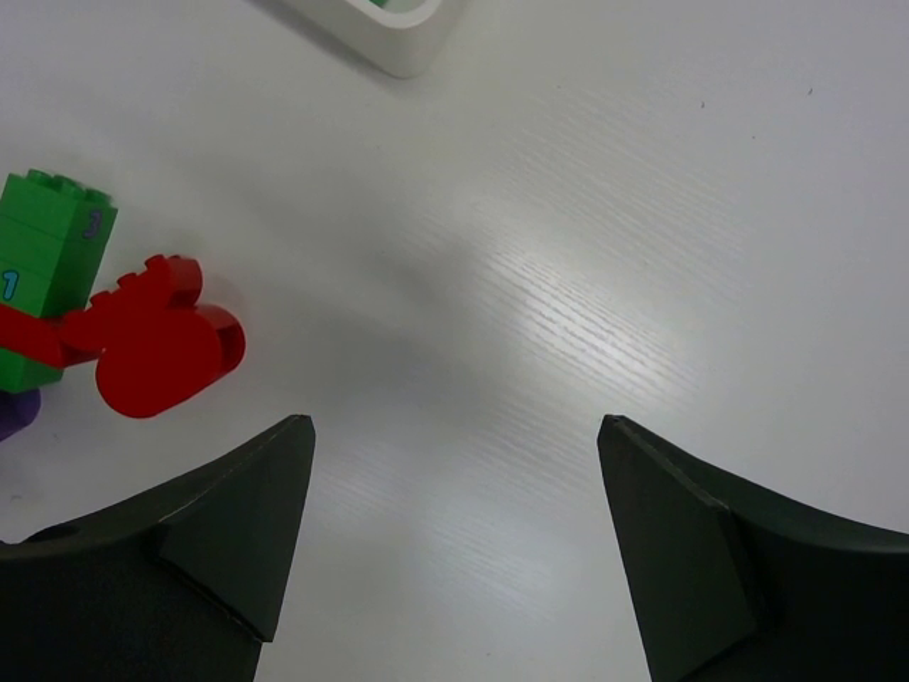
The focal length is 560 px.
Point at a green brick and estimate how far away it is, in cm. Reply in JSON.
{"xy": [71, 212], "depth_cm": 24.8}
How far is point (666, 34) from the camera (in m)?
0.269
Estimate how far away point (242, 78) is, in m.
0.269
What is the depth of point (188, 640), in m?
0.081
